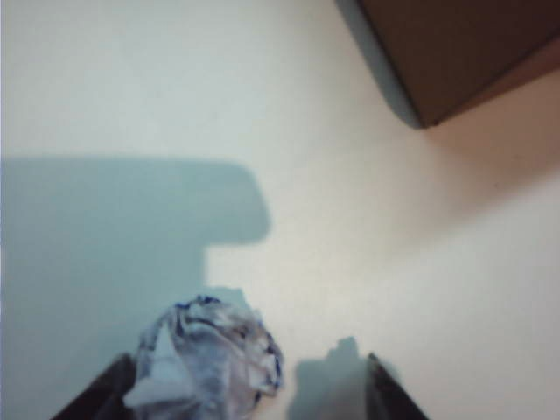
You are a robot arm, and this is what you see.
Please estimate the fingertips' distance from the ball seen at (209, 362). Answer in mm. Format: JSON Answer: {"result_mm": 11}
